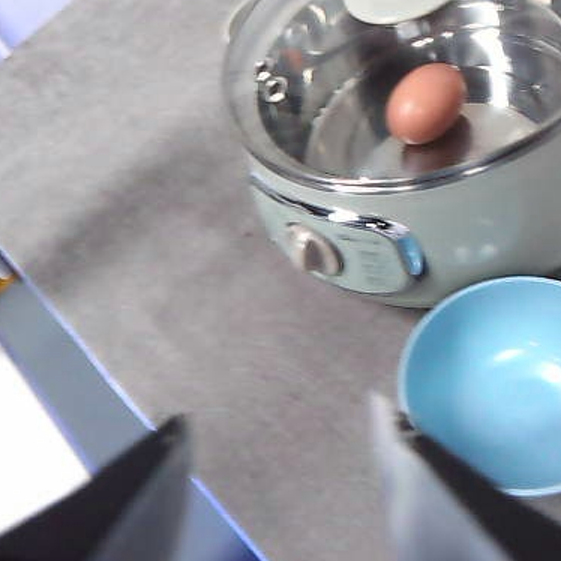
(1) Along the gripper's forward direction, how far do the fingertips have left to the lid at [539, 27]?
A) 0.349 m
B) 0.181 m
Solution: A)
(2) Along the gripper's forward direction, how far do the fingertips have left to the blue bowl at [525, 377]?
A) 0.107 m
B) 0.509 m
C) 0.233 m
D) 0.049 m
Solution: C)
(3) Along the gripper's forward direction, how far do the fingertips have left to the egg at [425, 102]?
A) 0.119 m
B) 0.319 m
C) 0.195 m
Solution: B)
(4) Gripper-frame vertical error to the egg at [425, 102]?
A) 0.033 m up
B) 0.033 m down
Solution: A)
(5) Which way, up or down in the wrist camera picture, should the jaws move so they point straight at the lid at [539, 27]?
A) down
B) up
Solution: B)
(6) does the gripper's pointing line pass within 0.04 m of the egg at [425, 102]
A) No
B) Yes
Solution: A)
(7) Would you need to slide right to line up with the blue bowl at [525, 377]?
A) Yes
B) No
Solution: A)
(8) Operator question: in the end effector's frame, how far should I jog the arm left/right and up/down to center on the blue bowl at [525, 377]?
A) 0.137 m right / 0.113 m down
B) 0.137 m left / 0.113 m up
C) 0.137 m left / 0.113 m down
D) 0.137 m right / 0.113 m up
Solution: A)
